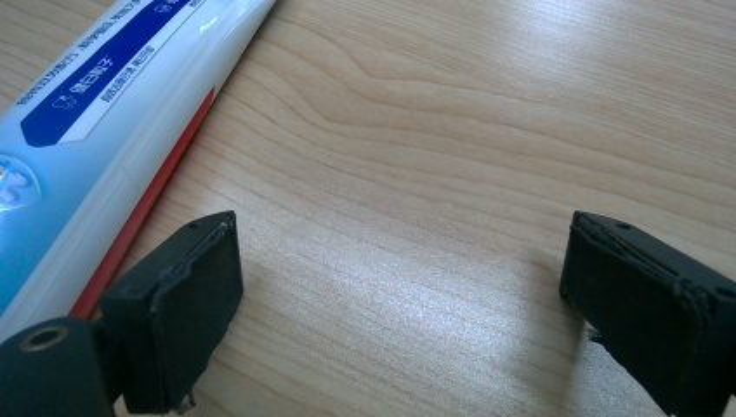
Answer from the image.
Operator: What's the range from the camera to the tube @ x=96, y=112?
1. 9.3 cm
2. 70.8 cm
3. 18.3 cm
4. 36.0 cm
Robot: 1
Operator: The surface at x=440, y=191 to the tube @ x=96, y=112, how far?
1. 2.1 cm
2. 9.5 cm
3. 4.4 cm
Robot: 2
Operator: I want to know how far the surface at x=499, y=33 is from the surface at x=283, y=198.
1. 19.7 cm
2. 5.9 cm
3. 10.8 cm
4. 3.2 cm
Robot: 3
Operator: Can you tell how far the surface at x=224, y=275 is from the camera?
1. 16.7 cm
2. 7.9 cm
Robot: 2
Operator: i need the depth for the surface at x=499, y=33
1. 24.9 cm
2. 14.9 cm
Robot: 2
Operator: The surface at x=341, y=125 and the surface at x=242, y=278: which one is nearer to the camera?
1. the surface at x=242, y=278
2. the surface at x=341, y=125
Robot: 1
